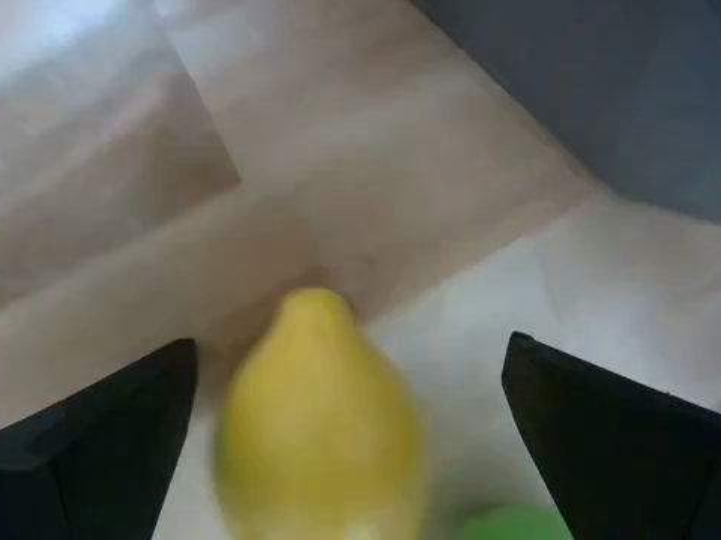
Q1. To get the tool pointing straight at the smooth yellow plastic lemon, which way do I go and by how much?
A1. 0.6 centimetres left; 0.5 centimetres down

